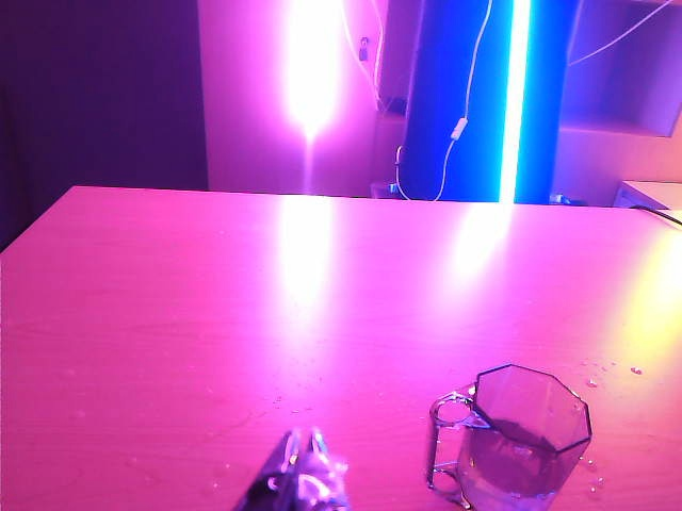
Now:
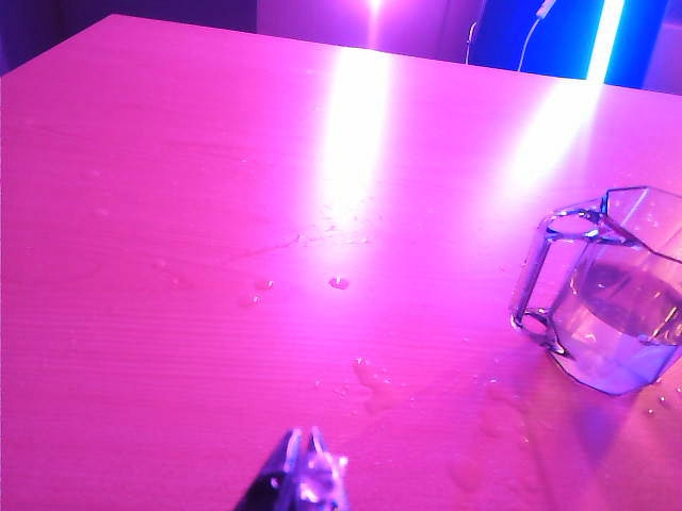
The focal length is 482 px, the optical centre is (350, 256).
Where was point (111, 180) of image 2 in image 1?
[86, 377]
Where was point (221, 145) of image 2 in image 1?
[181, 322]
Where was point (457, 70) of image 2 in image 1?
[388, 207]
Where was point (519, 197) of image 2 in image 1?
[439, 340]
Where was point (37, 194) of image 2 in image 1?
[23, 402]
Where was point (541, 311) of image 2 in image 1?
[450, 464]
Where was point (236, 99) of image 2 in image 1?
[192, 269]
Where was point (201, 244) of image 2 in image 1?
[168, 434]
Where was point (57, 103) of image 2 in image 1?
[32, 298]
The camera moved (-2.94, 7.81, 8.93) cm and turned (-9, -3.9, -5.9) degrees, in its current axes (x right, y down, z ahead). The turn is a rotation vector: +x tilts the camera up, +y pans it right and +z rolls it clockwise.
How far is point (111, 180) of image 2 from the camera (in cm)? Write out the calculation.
In image 1: (86, 377)
Lens distortion: small
With the camera's turn undone = (86, 377) rotated by (9, 3.9, 5.9) degrees = (126, 272)
Parallax in y = 272 − 180 = 92 px
Pixels from centre = 272 − 256 = 16 px
Depth = (focal length × move down − pixels from centre × move ahead) / parallax = (482 × 7.81 − 16 × 8.93) / 92 = (3764.42 − 142.88) / 92 = 3621.54 / 92 = 39.4 cm
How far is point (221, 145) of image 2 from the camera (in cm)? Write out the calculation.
In image 1: (181, 322)
Lens distortion: small
With the camera's turn undone = (181, 322) rotated by (9, 3.9, 5.9) degrees = (216, 230)
Parallax in y = 230 − 145 = 85 px
Pixels from centre = 230 − 256 = -26 px
Depth = (focal length × move down − pixels from centre × move ahead) / parallax = (482 × 7.81 − (-26) × 8.93) / 85 = (3764.42 − (-232.18)) / 85 = 3996.6 / 85 = 47.0 cm
